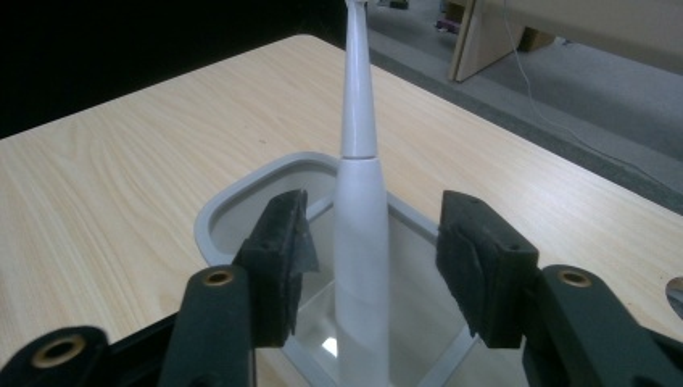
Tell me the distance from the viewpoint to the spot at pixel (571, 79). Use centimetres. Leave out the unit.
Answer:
179.4
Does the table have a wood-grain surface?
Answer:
Yes, the table has a light wood-grain surface.
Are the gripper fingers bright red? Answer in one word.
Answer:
No
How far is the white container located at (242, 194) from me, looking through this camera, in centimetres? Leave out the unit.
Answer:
15.9
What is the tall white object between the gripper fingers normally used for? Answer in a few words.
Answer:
Brushing teeth
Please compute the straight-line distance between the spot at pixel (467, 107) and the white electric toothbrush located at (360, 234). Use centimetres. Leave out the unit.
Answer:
164.5
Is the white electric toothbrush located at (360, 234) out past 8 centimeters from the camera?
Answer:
Yes.
